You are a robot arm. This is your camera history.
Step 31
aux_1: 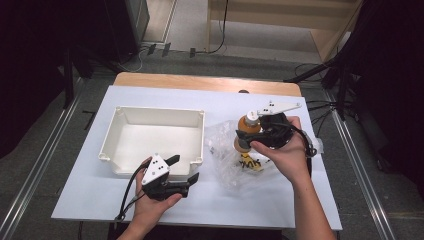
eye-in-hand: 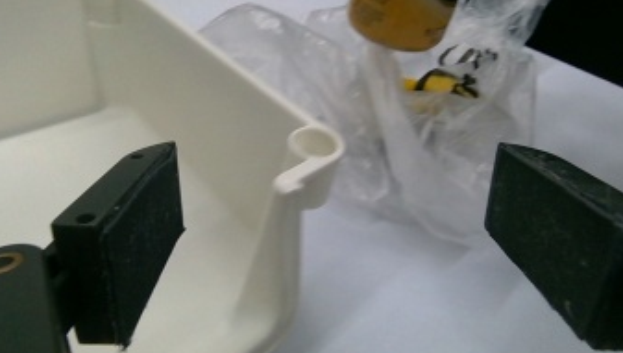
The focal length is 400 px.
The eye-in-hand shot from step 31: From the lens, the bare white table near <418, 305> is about 0.191 m away.
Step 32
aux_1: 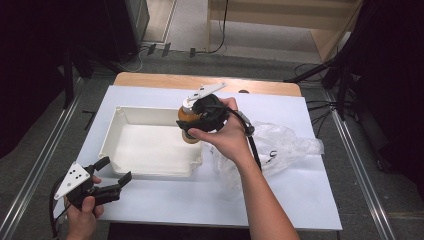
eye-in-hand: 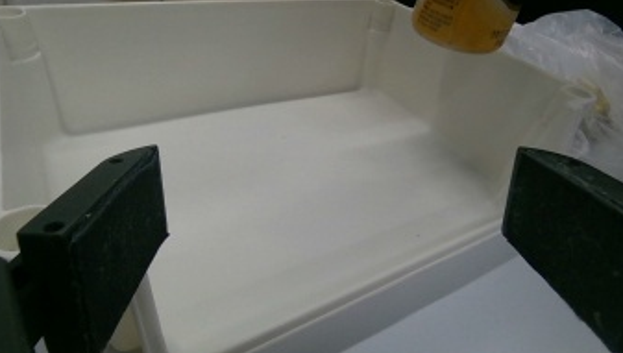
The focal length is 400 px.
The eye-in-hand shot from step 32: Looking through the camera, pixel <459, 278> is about 0.213 m away.
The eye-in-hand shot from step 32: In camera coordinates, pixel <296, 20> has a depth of 0.311 m.
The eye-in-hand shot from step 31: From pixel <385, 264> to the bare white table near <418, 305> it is 0.024 m.
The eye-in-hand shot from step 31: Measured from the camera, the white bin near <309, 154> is 0.140 m away.
